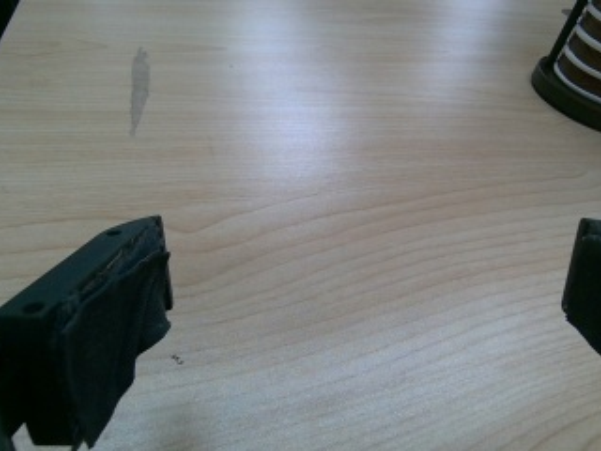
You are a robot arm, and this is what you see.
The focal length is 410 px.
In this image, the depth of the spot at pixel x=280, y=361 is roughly 5.1in.
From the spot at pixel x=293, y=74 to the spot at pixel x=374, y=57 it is 2.9in.
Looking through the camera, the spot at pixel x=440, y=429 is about 4.7in away.
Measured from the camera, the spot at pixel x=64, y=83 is 8.9in away.
